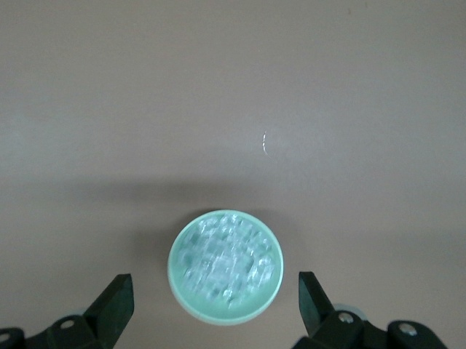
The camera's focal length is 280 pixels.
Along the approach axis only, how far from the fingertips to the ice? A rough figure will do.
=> 18cm
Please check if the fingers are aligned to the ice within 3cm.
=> nope
